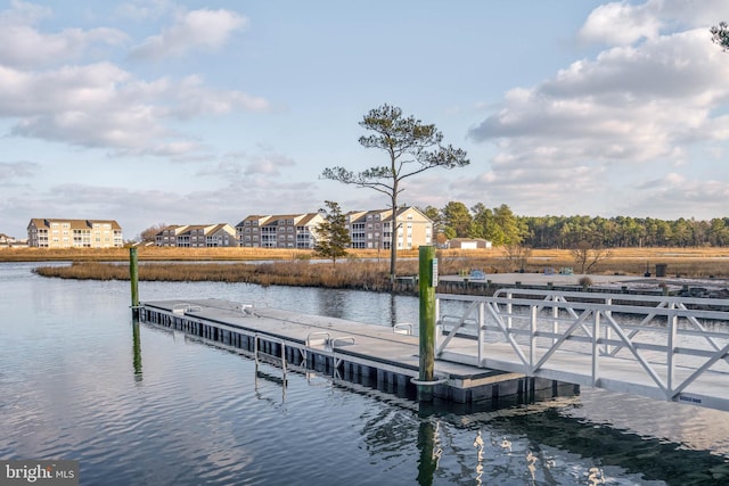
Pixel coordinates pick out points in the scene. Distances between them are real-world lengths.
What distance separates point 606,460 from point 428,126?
118 feet

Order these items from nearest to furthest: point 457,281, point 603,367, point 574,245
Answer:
point 603,367 → point 457,281 → point 574,245

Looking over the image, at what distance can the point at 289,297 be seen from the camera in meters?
41.6

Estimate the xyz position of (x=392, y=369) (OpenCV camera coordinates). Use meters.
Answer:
(0.73, 3.31, 16.05)

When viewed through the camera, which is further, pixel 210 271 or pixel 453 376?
pixel 210 271

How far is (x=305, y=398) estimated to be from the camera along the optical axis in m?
15.4

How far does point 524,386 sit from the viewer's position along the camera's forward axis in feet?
50.2

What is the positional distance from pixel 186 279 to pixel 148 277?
3.62 metres

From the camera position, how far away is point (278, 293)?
45031mm

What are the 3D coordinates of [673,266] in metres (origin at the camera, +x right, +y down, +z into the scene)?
(29.44, 2.28, 58.38)

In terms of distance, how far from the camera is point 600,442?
40.0ft

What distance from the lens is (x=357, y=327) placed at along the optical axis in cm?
2288

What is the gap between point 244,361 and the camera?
2019 cm

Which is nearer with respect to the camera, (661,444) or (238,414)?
(661,444)

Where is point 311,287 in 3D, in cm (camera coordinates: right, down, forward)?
(-422, 354, 4881)

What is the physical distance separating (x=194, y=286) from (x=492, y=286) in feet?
85.6

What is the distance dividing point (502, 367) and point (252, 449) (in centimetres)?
608

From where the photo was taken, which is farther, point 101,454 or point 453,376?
point 453,376

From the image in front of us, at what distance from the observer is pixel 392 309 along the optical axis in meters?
34.7

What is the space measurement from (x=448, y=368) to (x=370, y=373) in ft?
8.80

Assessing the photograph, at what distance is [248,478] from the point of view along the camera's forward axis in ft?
34.2

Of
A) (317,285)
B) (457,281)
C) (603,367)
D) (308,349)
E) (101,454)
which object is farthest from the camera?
(317,285)

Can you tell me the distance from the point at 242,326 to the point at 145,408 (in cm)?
867
